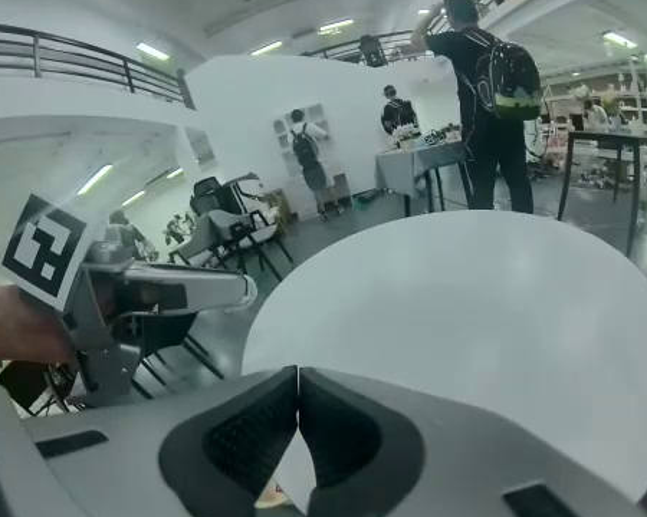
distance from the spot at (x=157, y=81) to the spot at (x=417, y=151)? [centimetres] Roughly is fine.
Looks like 492 cm.
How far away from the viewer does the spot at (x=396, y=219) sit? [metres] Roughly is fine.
I'd estimate 2.71 m.
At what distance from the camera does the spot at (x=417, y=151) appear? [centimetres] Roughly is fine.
Somewhere near 141 cm.
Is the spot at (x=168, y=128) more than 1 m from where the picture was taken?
Yes
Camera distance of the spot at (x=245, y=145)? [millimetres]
Estimated at 3981 mm.
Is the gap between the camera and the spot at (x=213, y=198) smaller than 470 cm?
Yes
